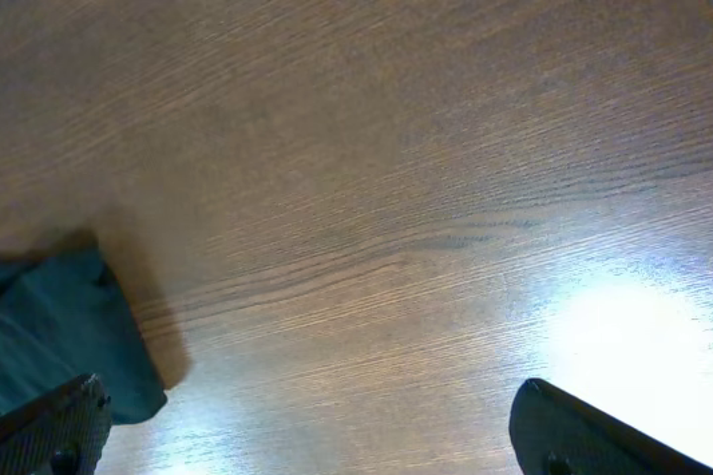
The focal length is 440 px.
Quick check: fingertips to the dark cloth at (28, 327), along the approach axis, how far? Report lengths in inches. Reply in plain English.
Answer: Counting only the direction the gripper points, the dark cloth at (28, 327) is ahead of the jaw tips by 9.2 inches.
Left or right: which way must the jaws travel to line up with the dark cloth at (28, 327)? Reply in plain English.
Answer: Relative to the gripper, the dark cloth at (28, 327) is on the left.
